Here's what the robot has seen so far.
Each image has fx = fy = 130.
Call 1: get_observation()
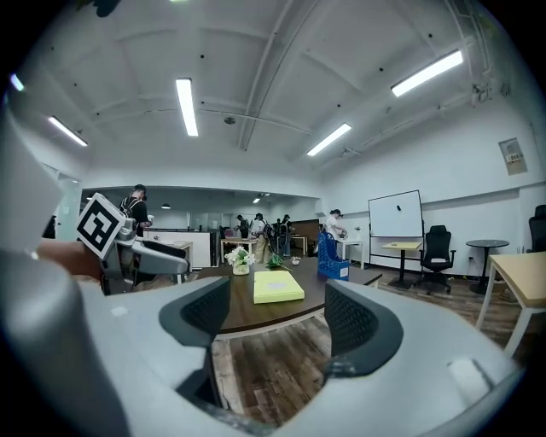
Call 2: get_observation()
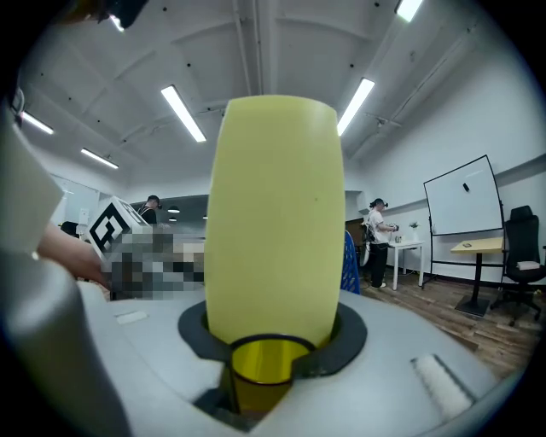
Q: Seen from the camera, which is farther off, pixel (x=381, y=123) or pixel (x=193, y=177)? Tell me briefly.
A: Pixel (x=193, y=177) is further away.
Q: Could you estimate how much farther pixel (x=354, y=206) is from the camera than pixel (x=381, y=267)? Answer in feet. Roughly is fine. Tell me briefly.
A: by 7 feet
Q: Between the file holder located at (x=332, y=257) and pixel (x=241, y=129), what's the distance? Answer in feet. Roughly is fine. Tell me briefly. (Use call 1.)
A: It comes to 10 feet.
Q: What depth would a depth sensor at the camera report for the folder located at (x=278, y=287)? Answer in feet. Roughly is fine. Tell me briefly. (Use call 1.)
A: I'd say 2 feet.
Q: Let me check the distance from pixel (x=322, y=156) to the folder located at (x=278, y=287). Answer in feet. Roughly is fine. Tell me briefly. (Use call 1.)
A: Best guess: 13 feet.
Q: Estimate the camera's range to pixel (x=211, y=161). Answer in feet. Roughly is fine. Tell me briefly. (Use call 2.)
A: 10 feet.
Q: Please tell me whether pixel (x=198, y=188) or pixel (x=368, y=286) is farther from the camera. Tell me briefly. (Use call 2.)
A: Pixel (x=198, y=188) is the farther one.
